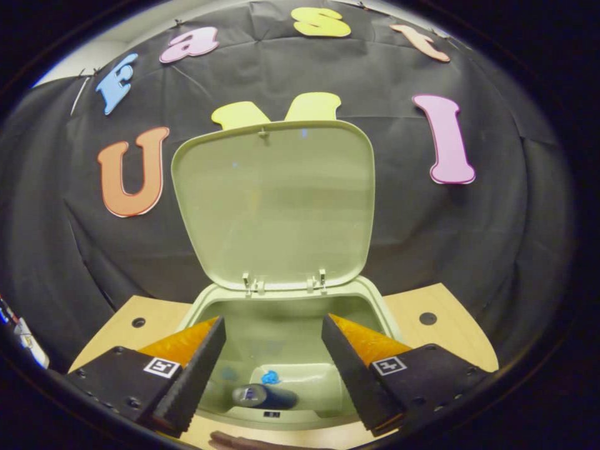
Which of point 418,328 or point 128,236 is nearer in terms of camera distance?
point 418,328

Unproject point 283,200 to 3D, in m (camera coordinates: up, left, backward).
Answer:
(0.026, 0.015, -0.187)

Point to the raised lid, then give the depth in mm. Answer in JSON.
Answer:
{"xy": [275, 200], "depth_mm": 185}

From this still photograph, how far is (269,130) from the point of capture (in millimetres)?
155

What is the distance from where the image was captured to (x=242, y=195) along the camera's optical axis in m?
0.179

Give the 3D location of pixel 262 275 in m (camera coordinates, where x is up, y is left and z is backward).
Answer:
(-0.067, 0.043, -0.225)

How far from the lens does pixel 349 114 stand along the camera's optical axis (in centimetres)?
43.9

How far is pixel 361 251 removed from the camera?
219 mm

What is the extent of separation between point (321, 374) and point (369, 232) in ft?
1.156

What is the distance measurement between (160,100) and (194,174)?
0.577 meters

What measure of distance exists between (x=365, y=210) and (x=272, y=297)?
0.503 feet

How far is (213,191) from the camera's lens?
173mm

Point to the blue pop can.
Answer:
(263, 395)

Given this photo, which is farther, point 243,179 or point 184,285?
point 184,285

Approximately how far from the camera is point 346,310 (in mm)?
231

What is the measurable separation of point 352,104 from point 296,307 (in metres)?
0.541

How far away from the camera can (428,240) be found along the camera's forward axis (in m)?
0.516

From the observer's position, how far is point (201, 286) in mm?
562

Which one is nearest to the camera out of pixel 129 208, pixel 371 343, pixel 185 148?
pixel 371 343
